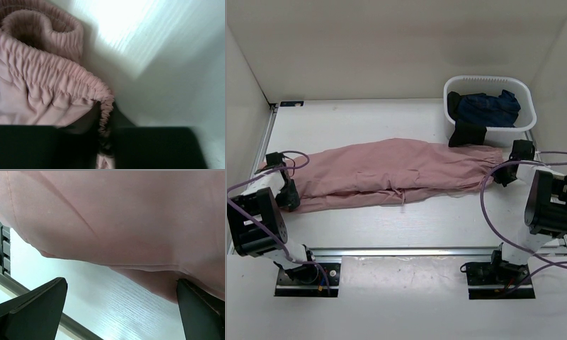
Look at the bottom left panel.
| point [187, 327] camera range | 119 mm |
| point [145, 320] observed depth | 189 mm |
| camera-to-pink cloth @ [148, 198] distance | 119 mm |
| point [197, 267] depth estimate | 124 mm |
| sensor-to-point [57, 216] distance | 150 mm |
